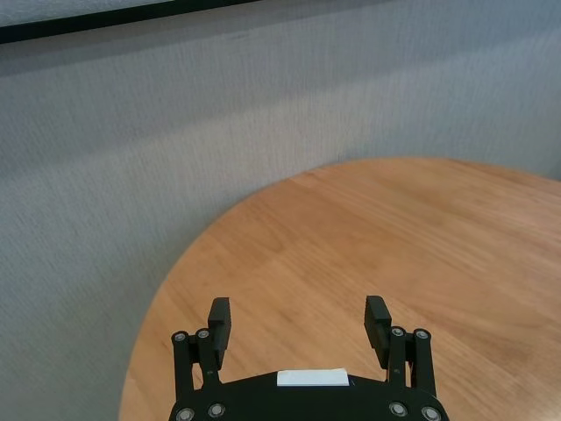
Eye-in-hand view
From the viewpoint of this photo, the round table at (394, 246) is 0.394 m away.
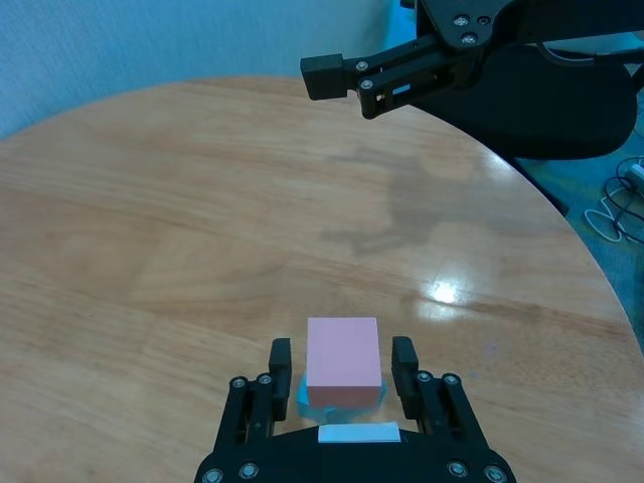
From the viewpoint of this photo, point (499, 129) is 0.918 m away.
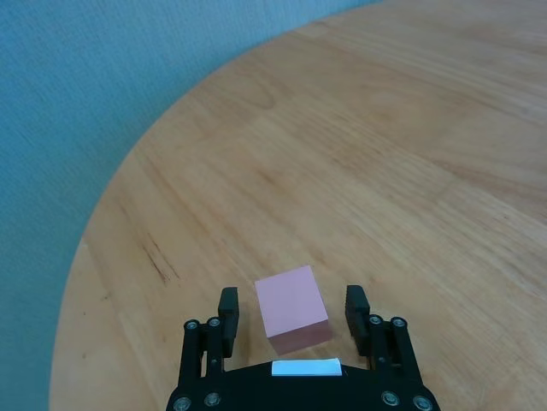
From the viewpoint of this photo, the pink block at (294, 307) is 0.160 m away.
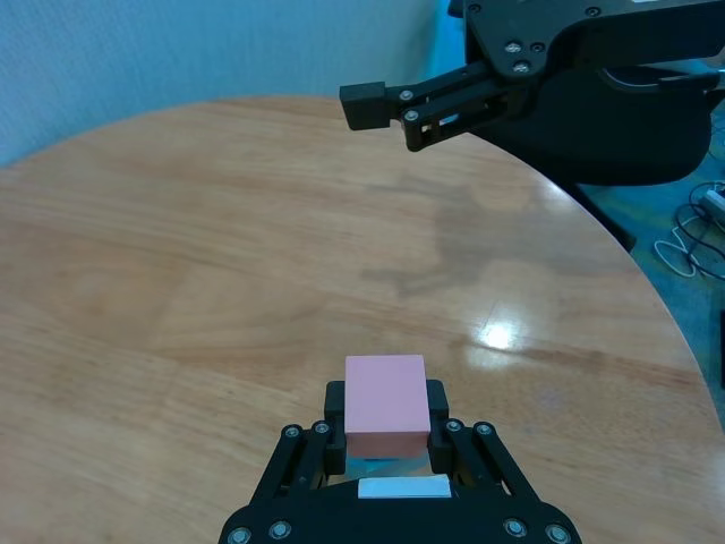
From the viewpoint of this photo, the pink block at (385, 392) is 0.162 m away.
